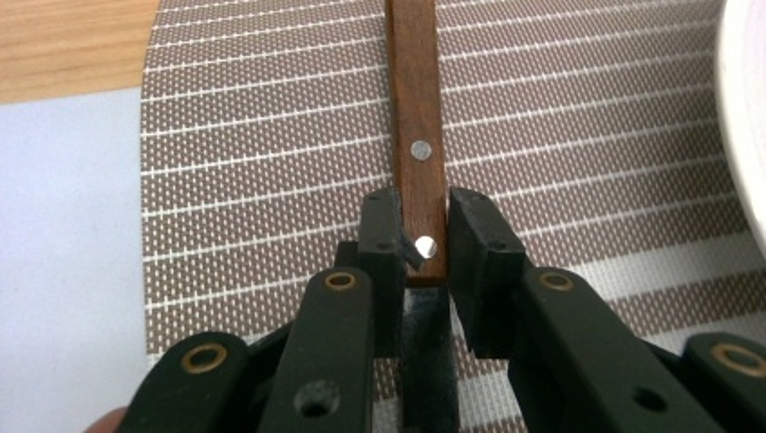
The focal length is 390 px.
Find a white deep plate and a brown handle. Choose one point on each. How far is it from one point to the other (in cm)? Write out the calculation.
White deep plate: pixel (741, 62), depth ≈ 9.4 cm
Brown handle: pixel (412, 40), depth ≈ 11.4 cm
Gap across the image ≈ 7.9 cm
Depth gap = 11.4 − 9.4 = 2.0 cm
Distance = √(gap across the image² + depth gap²) = √(7.9² + 2.0²) = 8.1 cm
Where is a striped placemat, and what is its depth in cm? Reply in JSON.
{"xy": [580, 123], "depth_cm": 13.2}
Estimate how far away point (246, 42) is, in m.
0.139
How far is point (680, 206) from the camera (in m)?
0.123
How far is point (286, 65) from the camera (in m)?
0.136
